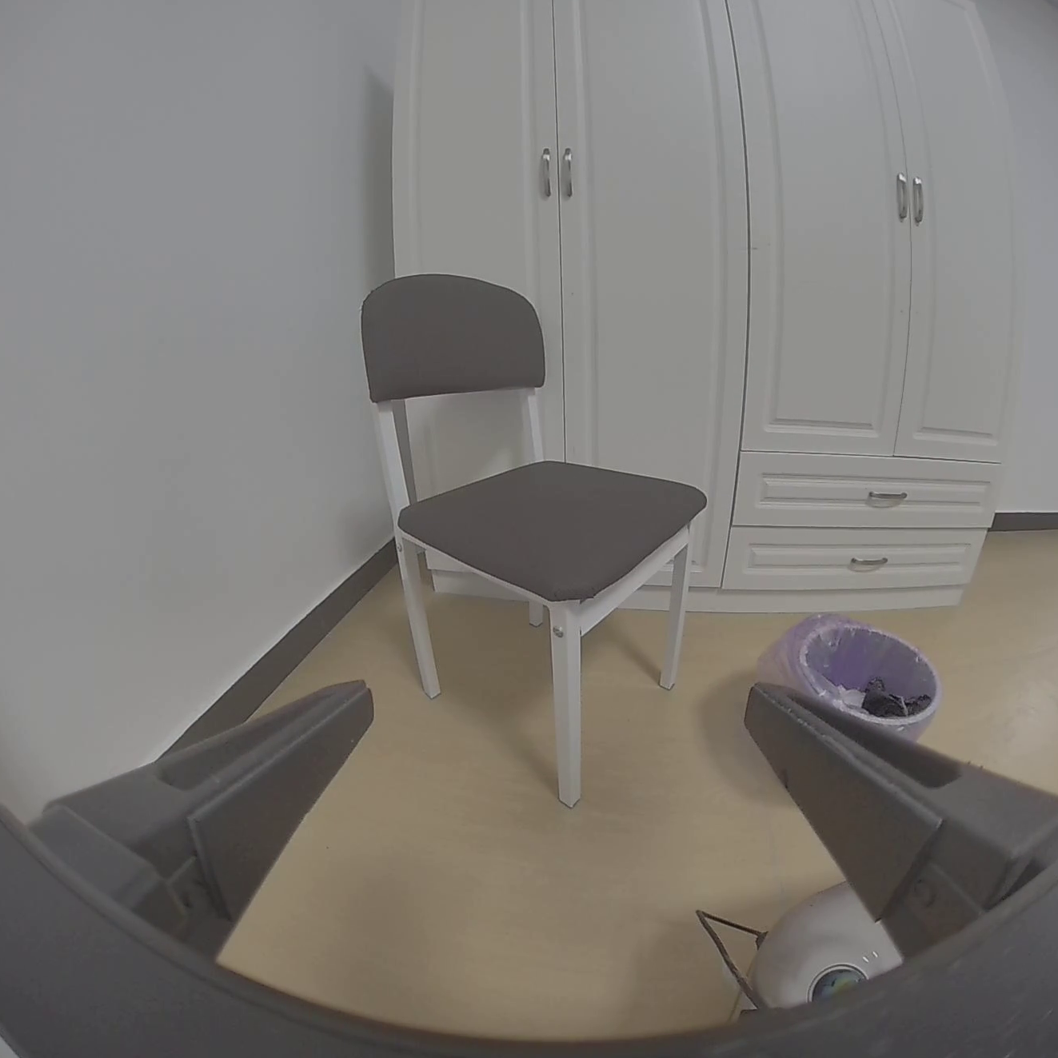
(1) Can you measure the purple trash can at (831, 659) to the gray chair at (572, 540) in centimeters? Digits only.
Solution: 50.2
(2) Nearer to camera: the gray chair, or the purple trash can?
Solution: gray chair
